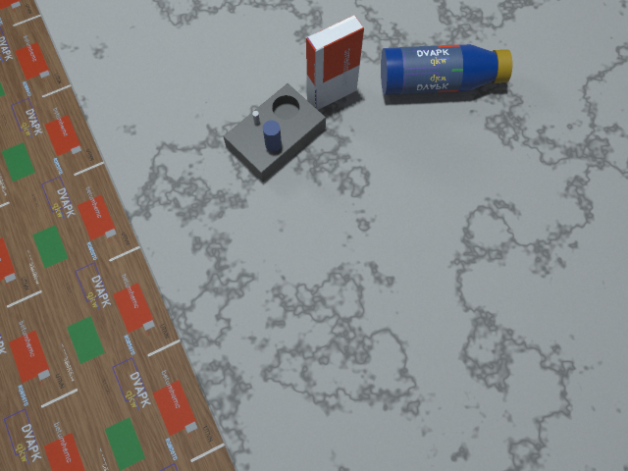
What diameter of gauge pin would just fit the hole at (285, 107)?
Approx. 2.5 cm.

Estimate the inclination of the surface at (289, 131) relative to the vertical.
Approx. 90 degrees.

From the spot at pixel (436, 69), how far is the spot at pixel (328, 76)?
Approx. 10.0 cm.

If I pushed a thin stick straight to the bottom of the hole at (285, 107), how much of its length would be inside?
Approx. 1.3 cm.

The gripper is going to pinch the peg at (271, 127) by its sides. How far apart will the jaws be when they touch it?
Approx. 1.5 cm.

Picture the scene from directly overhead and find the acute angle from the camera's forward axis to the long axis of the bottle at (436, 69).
Approx. 86 degrees.

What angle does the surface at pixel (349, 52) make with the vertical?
Approx. 0 degrees.

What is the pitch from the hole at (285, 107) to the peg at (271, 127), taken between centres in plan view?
Approx. 4.0 cm.

